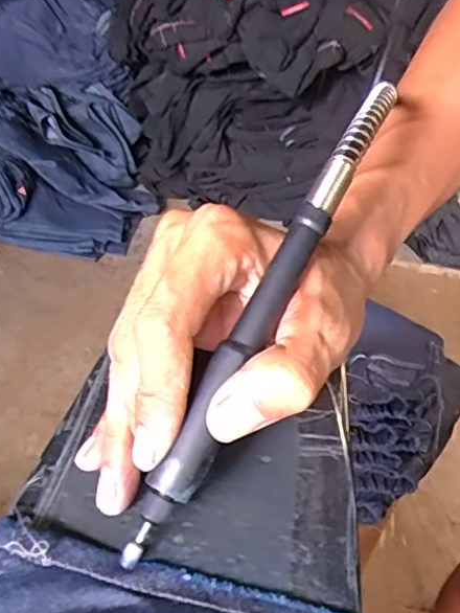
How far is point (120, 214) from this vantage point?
1.95 meters

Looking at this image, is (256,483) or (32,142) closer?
(256,483)

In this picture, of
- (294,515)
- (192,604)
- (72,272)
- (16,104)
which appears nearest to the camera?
(192,604)

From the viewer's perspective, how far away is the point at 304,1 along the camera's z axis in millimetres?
1525

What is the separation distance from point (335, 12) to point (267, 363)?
1526 millimetres

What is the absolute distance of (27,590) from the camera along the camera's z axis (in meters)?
0.20

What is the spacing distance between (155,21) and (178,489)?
1.74 metres

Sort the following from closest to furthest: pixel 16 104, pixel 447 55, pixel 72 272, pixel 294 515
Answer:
1. pixel 294 515
2. pixel 447 55
3. pixel 72 272
4. pixel 16 104

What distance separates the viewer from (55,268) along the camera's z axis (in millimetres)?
1865

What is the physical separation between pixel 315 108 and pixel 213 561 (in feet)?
6.17

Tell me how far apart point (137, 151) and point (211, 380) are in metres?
2.05

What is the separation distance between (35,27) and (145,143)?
502mm

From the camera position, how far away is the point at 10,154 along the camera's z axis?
197.0 cm

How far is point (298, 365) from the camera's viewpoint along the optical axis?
0.20 meters

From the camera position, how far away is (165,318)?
8.09 inches

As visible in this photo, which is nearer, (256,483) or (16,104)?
(256,483)

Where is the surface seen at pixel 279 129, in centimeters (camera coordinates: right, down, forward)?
(15.9, -56.0, 195.4)

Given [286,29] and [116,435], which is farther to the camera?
[286,29]

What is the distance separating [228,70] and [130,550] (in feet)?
5.44

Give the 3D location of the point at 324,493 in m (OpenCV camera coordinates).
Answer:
(0.037, 0.074, 0.237)

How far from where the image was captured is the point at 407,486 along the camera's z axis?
64.9 centimetres

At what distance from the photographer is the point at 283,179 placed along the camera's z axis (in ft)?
6.88

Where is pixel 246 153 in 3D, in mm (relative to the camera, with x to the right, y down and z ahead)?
(54, -496, 2002)
